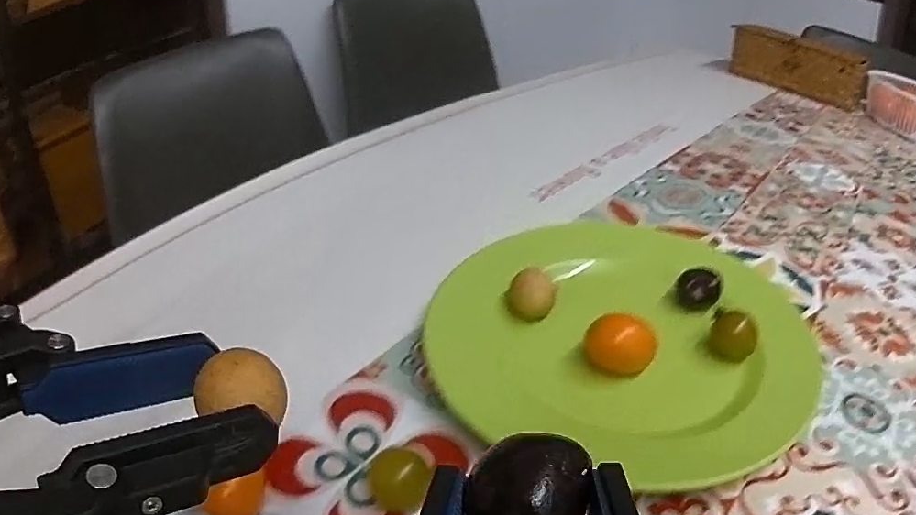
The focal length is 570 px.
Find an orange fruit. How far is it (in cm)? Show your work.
Position in the image: (618, 339)
Edges: (584, 336), (656, 351)
Apparent size = sqrt((656 - 584)**2 + (351 - 336)**2) = 74 px
Actual size ~ 3.8 cm
Distance from the camera = focal length * actual size / apparent size = 570 * 3.8 / 74 = 29.3 cm
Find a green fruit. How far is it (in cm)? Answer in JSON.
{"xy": [399, 476], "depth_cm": 22.4}
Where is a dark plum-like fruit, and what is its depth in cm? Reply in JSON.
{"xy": [526, 497], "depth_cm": 10.8}
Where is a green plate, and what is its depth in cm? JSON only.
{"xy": [700, 418], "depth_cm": 27.4}
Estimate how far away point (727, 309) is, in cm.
30.7
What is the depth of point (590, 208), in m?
0.464
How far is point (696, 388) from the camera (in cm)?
29.2
